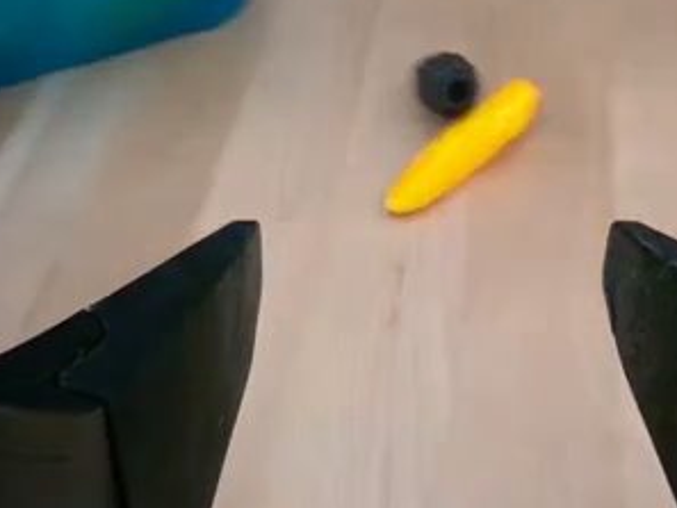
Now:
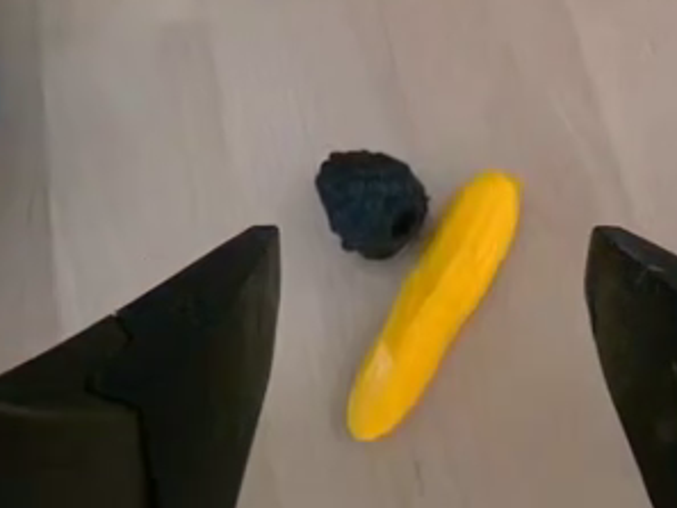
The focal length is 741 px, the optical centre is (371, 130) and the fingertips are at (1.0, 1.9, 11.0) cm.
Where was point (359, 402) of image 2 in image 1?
[398, 188]
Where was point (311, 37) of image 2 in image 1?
[440, 5]
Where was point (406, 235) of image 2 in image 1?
[461, 103]
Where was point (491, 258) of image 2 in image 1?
[513, 126]
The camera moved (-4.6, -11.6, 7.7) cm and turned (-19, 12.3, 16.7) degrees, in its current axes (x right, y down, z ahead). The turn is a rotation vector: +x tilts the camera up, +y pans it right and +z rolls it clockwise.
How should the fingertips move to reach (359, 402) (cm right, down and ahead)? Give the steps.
Same point in image 1: (398, 188)
Lens distortion: small
Without the rotation = (398, 188) rotated by (19, -12.3, -16.7) degrees = (216, -47)
Shift in y = -47 - 402 = -449 px
Pixels from centre = -47 - 130 = -177 px
Depth = (focal length · move down - pixels from centre · move ahead) / shift = (741 · (-11.6) - (-177) · 7.7) / (-449) = (-8595.6 - (-1362.9)) / (-449) = -7232.7 / (-449) = 16.1 cm
Right of the camera = (x - centre x) · depth / focal length = (359 - 371) · 16.1 / 741 = -0.3 cm
Down from the camera = (y - centre y) · depth / focal length = (402 - 130) · 16.1 / 741 = 5.9 cm
Offset = (right, down, depth) - fingertips = (-0.3, 5.9, 16.1) - (1.0, 1.9, 11.0) = (-1.3, 4.0, 5.1) cm
Is that point where the fingertips would close? no
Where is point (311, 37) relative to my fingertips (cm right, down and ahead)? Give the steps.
Same point in image 1: (440, 5)
Lens distortion: small
Without the rotation = (440, 5) rotated by (19, -12.3, -16.7) degrees = (196, -266)
Shift in y = -266 - 37 = -303 px
Pixels from centre = -266 - 130 = -396 px
Depth = (focal length · move down - pixels from centre · move ahead) / shift = (741 · (-11.6) - (-396) · 7.7) / (-303) = (-8595.6 - (-3049.2)) / (-303) = -5546.4 / (-303) = 18.3 cm
Right of the camera = (x - centre x) · depth / focal length = (311 - 371) · 18.3 / 741 = -1.5 cm
Down from the camera = (y - centre y) · depth / focal length = (37 - 130) · 18.3 / 741 = -2.3 cm
Offset = (right, down, depth) - fingertips = (-1.5, -2.3, 18.3) - (1.0, 1.9, 11.0) = (-2.5, -4.2, 7.3) cm
Is that point where the fingertips would close? no
